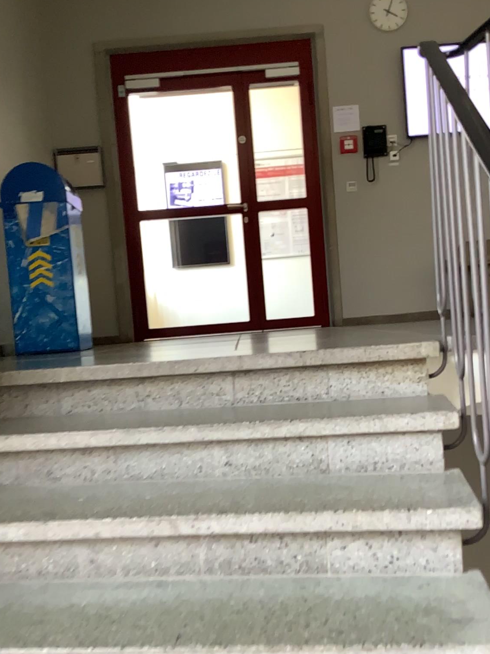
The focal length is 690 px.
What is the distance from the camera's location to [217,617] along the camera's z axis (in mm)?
1404

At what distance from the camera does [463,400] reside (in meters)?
1.66

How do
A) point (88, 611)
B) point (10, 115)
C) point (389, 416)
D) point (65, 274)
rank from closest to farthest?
point (88, 611), point (389, 416), point (65, 274), point (10, 115)

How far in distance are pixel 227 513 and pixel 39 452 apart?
0.68 m

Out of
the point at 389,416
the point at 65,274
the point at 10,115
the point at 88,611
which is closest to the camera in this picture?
the point at 88,611

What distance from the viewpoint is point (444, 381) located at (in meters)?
2.07

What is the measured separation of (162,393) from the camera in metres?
2.26

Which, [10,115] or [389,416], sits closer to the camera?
[389,416]

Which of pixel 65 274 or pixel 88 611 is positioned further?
pixel 65 274

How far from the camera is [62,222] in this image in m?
3.96

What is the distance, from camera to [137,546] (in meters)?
1.68

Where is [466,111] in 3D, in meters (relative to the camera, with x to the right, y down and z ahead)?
(0.48, -0.46, 1.50)

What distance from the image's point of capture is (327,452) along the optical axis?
188 cm

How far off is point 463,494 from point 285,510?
0.42 metres

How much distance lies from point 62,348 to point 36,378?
146cm

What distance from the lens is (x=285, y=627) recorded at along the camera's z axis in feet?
4.45

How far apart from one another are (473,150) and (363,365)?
36.1 inches

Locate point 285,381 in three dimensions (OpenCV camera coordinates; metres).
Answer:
(0.13, 0.17, 2.20)

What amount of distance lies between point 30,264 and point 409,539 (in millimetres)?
2952

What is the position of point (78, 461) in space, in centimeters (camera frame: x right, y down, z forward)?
(-49, 40, 200)

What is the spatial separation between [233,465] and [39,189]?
2.69 metres

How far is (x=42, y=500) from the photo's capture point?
185 cm
